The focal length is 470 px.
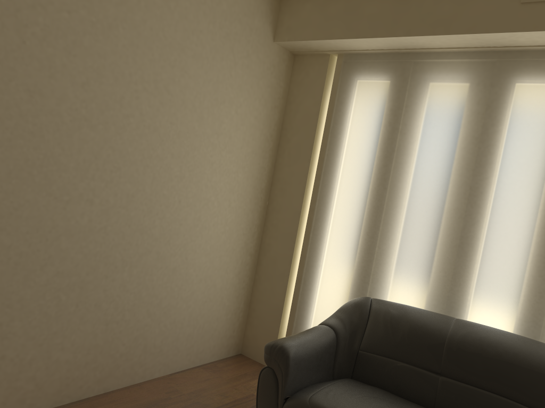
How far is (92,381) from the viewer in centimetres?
293

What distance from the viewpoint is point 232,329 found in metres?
3.94

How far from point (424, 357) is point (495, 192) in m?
1.11

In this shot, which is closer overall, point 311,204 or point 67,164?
point 67,164

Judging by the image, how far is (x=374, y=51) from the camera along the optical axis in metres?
3.47

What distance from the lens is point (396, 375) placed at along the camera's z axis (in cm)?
277

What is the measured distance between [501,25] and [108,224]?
2574mm

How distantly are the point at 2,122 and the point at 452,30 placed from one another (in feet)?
8.40

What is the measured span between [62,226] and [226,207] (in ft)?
4.29

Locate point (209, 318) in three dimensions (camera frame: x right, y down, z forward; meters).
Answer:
(-0.49, 0.90, 3.69)

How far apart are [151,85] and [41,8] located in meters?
0.74

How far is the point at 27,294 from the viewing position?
8.23ft

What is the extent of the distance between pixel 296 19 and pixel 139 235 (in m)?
1.99

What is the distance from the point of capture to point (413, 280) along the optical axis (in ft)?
10.5

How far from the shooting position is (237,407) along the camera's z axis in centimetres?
315

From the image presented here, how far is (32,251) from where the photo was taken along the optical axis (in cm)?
249

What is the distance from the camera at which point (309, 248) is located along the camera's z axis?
3.72 meters

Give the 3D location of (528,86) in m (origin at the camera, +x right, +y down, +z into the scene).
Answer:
(1.55, -0.71, 2.87)

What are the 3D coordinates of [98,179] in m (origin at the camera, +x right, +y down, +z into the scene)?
(-1.00, -0.14, 2.72)

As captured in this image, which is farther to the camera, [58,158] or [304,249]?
[304,249]

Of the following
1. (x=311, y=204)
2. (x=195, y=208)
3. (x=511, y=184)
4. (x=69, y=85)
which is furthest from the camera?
(x=311, y=204)

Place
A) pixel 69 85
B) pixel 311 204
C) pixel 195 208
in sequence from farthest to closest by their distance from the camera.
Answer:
pixel 311 204, pixel 195 208, pixel 69 85

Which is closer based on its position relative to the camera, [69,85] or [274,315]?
[69,85]
